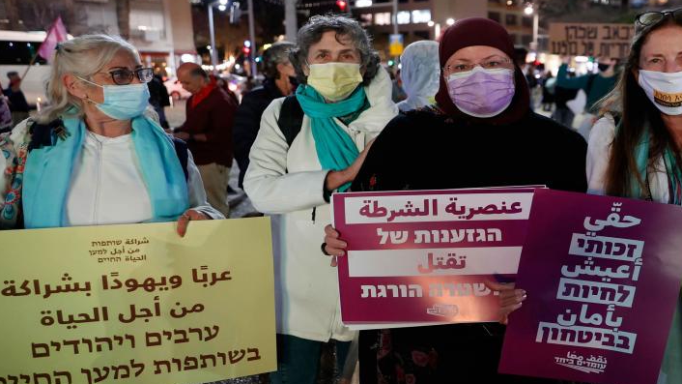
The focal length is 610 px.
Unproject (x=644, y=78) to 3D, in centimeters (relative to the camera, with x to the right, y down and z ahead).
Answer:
(105, -39, 208)

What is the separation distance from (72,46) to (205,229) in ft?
2.81

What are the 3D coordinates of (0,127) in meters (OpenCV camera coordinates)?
(-6.47, -1.23, 12.06)

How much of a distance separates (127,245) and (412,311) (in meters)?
1.04

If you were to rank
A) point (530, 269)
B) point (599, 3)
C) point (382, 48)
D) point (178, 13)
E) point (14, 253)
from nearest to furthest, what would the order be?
1. point (530, 269)
2. point (14, 253)
3. point (599, 3)
4. point (178, 13)
5. point (382, 48)

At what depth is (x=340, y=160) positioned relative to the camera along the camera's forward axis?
2376mm

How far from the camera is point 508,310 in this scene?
1855mm

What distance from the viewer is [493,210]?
1870 millimetres

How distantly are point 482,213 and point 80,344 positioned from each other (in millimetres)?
1526

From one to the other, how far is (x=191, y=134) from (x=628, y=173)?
4.91m

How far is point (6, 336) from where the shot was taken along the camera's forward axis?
2241mm

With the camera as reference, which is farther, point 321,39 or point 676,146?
point 321,39

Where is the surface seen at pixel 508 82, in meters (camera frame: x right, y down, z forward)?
(0.55, -0.36, 2.01)

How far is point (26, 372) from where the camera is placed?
2262mm

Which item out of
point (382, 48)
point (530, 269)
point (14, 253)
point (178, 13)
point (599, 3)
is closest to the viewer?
point (530, 269)

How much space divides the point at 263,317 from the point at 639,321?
4.32 feet

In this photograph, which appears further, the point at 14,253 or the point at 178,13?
the point at 178,13

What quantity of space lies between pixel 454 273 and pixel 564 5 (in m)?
63.1

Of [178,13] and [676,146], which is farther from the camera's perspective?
[178,13]

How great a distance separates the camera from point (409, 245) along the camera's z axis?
1.95 meters

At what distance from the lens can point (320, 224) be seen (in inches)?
95.4

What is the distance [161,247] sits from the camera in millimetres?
2235

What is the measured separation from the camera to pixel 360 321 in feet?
6.63
